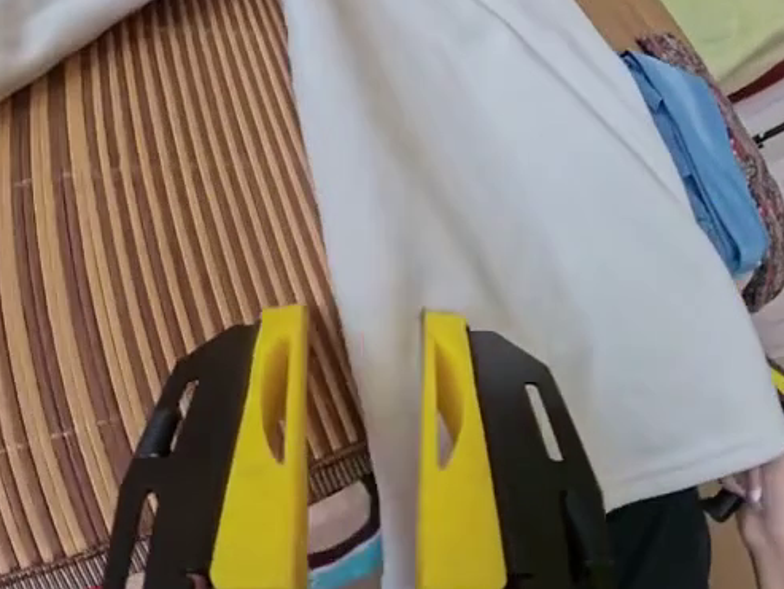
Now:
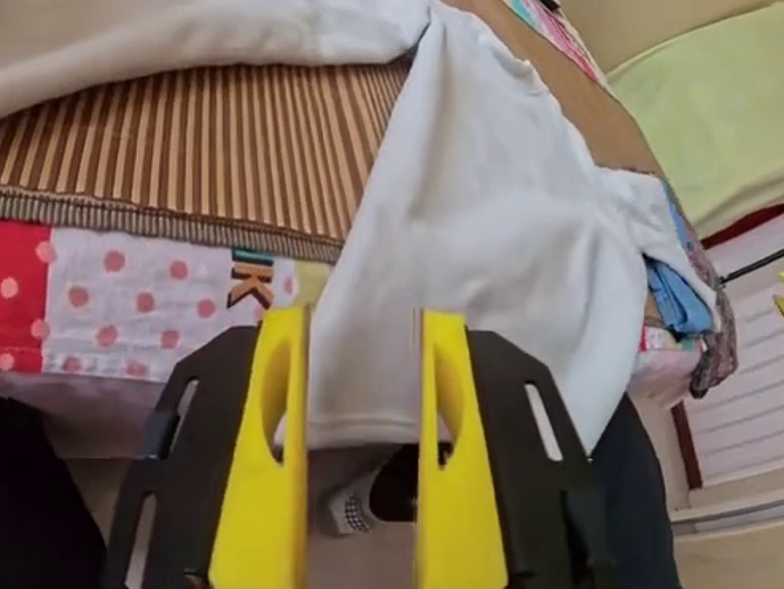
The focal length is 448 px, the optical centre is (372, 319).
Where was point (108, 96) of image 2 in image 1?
out of view
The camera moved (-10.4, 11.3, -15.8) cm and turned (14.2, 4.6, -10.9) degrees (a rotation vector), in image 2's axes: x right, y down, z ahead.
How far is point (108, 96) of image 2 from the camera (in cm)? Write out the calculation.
Same point in image 1: out of view, so can't triangulate
Depth ≈ 19.5 cm
